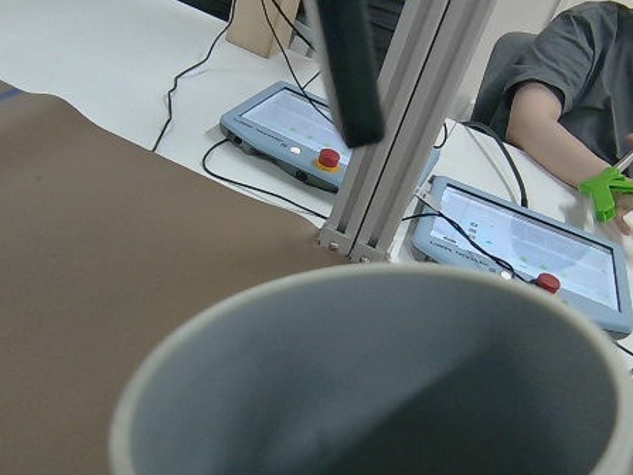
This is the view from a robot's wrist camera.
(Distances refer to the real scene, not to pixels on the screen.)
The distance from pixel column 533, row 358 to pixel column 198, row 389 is 2.6 inches.
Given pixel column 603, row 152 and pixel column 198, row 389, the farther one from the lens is pixel column 603, row 152.
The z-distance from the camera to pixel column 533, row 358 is 4.9 inches.
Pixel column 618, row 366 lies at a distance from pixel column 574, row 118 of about 53.1 inches.
